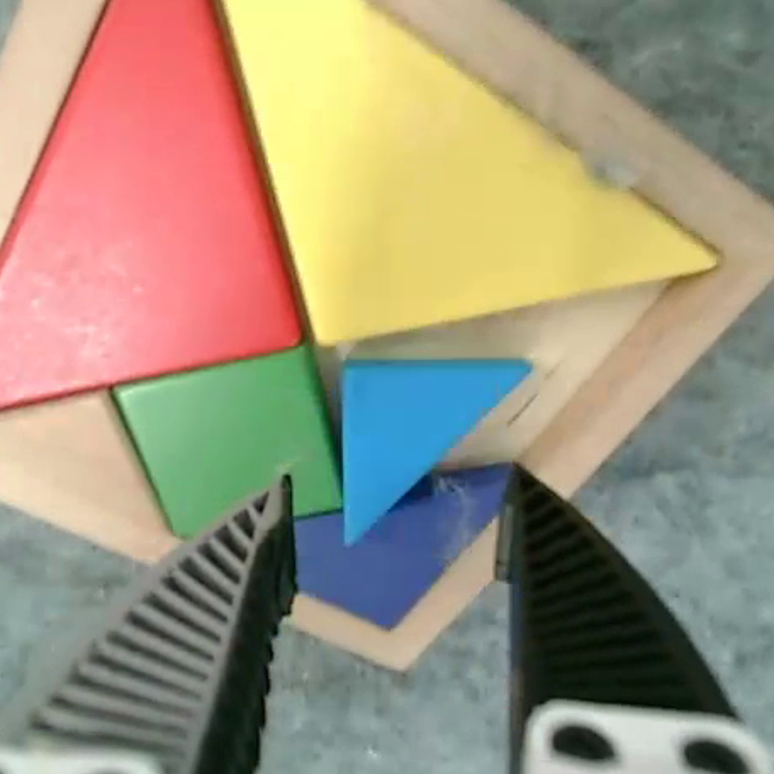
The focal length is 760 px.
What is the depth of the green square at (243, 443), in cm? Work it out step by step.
True span ≈ 3.6 cm
Opposite edges: (145, 466), (329, 425)
Apparent span = √((329 - 145)² + (466 - 425)²) = 189 px
Depth = focal length · true span / apparent span = 760 · 3.6 / 189 = 14.5 cm
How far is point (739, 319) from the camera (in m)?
0.147
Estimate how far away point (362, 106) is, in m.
0.118
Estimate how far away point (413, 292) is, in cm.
13.2
